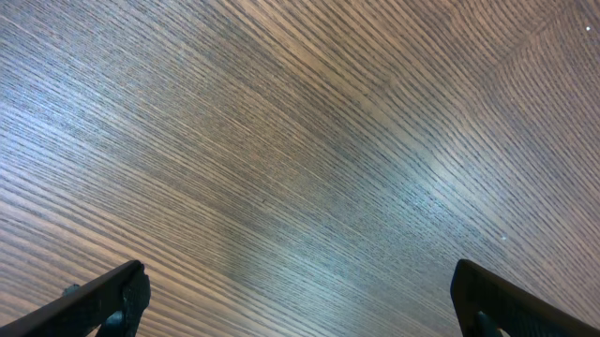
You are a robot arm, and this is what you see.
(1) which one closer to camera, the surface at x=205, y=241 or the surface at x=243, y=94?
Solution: the surface at x=243, y=94
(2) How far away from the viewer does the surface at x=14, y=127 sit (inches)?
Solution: 5.3 inches
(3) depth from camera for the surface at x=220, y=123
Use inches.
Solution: 5.6 inches
